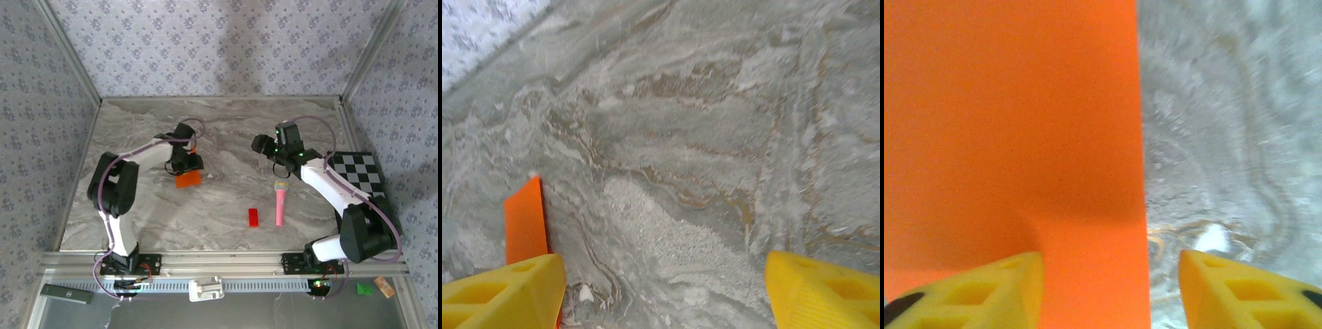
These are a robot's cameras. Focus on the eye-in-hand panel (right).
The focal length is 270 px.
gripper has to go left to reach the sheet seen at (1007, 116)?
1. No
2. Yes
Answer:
2
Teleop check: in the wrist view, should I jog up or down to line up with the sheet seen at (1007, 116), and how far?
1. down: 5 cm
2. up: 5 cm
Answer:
2
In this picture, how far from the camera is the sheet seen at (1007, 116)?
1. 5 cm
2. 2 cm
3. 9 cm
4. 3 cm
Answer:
3
